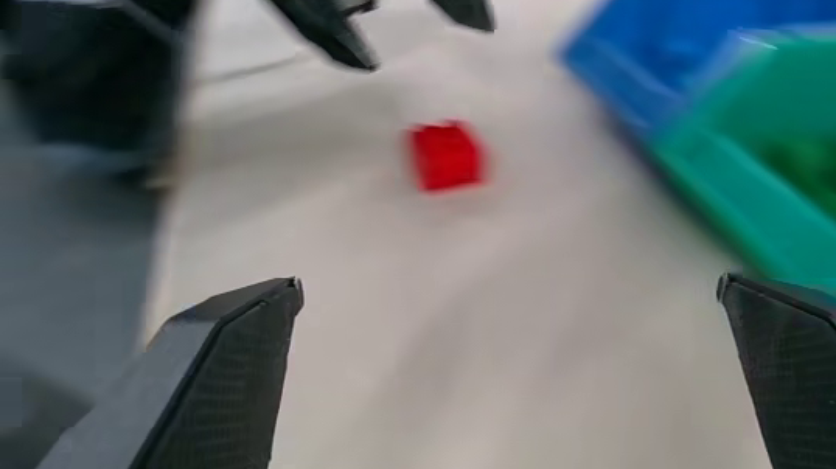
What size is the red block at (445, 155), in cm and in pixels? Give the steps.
True size ~ 3.2 cm
Endpoints: (414, 160), (482, 150)
Size in pixels = sqrt((482 - 414)**2 + (160 - 150)**2) = 69 px
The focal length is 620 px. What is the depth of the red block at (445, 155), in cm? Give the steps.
Depth = focal length * true size / size in pixels = 620 * 3.2 / 69 = 28.8 cm
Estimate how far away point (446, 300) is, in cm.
23.3
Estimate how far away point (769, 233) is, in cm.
22.5
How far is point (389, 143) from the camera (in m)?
0.33
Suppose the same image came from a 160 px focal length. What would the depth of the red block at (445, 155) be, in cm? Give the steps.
Depth = focal length * true size / size in pixels = 160 * 3.2 / 69 = 7.4 cm
